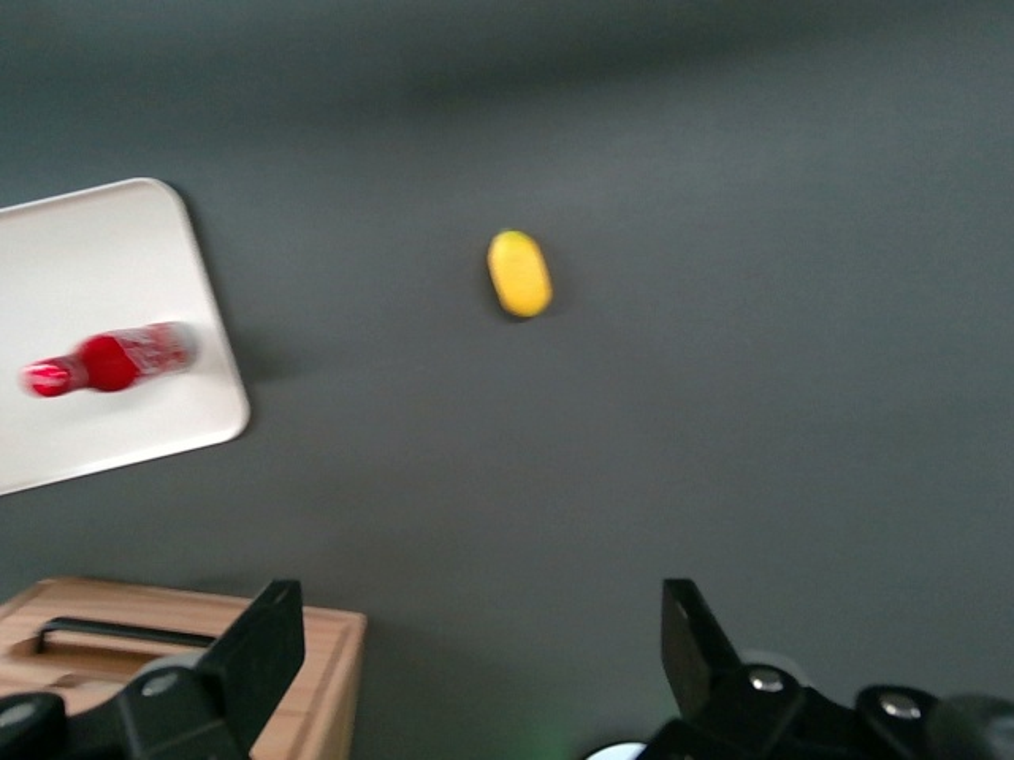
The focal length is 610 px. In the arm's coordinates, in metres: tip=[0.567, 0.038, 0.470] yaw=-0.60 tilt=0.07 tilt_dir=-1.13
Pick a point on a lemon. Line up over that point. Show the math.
Lemon: pixel (520, 273)
Going straight down, the gripper lands at: (477, 356)
Error right in the picture ≈ 0.042 m
Error up in the picture ≈ 0.083 m
Picture right, in the arm's axes = (cos(yaw), sin(yaw)) = (cos(-0.60), sin(-0.60)) = (0.825, -0.565)
Picture up, in the arm's axes = (-sin(yaw), cos(yaw)) = (0.565, 0.825)
Move = error right × picture right + error up × picture up = 0.042 × (0.825, -0.565) + 0.083 × (0.565, 0.825) = (0.082, 0.045) m
Target = tip + move = (0.567, 0.038) + (0.082, 0.045) = (0.649, 0.083) m
Distance to move = √(0.082² + 0.045²) = 0.094 m
Lined up to begin with (within 0.02 m)? 0.094 ≥ 0.02, so no
